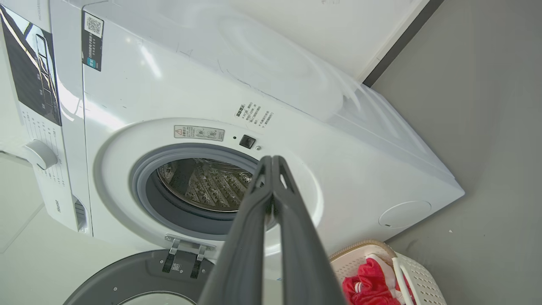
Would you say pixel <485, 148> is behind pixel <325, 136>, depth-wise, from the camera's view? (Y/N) Y
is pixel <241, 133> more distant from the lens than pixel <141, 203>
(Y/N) N
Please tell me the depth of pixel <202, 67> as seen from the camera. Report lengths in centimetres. The camera is 26.0 cm from pixel <202, 67>.
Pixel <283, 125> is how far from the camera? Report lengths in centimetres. Pixel <283, 125> sits about 31.2 cm away.
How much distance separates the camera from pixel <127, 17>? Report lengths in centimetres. It's 24.8 cm away.
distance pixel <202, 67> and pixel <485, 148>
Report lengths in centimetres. Best guess: 59.7 cm.
